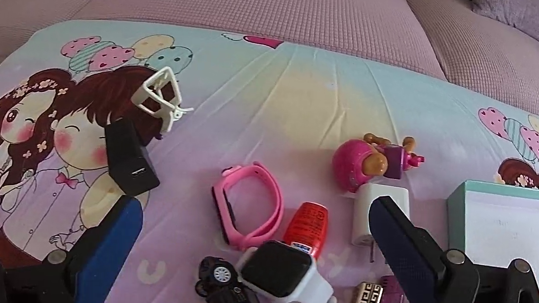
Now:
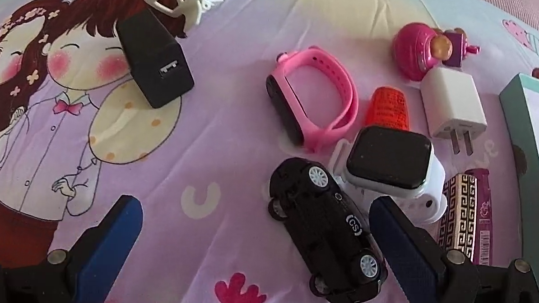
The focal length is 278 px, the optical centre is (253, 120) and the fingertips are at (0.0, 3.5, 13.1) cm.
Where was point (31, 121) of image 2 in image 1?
[38, 183]
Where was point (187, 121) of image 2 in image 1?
[151, 211]
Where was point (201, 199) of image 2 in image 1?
[151, 270]
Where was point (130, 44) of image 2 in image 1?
[110, 149]
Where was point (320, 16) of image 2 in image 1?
[276, 127]
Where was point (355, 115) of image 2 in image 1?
[277, 226]
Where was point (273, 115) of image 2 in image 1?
[214, 217]
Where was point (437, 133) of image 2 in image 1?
[358, 242]
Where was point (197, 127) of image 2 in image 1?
[157, 217]
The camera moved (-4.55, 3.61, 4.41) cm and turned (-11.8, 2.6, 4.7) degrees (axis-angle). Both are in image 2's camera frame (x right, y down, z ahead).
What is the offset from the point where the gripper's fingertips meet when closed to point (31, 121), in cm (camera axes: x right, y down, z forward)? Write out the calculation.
In image 1: (38, 183)
Lens distortion: too large to triangulate
Depth ≈ 15.8 cm
Right of the camera ≈ -16.6 cm
Down from the camera ≈ 0.1 cm
From the fingertips = (right, down, depth) − fingertips = (-16.6, 0.1, 15.8) − (0.0, 3.5, 13.1) = (-16.6, -3.4, 2.7) cm
Would closing now pinch that exact spot? no
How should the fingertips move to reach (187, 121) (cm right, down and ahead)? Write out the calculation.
In image 1: (151, 211)
Lens distortion: too large to triangulate
Depth ≈ 16.1 cm
Right of the camera = (x − centre x) × depth / focal length = (187 − 253) × 16.1 / 278 = -3.8 cm
Down from the camera = (y − centre y) × depth / focal length = (121 − 120) × 16.1 / 278 = 0.1 cm
From the fingertips = (right, down, depth) − fingertips = (-3.8, 0.1, 16.1) − (0.0, 3.5, 13.1) = (-3.8, -3.4, 3.0) cm
Would closing now pinch that exact spot? no
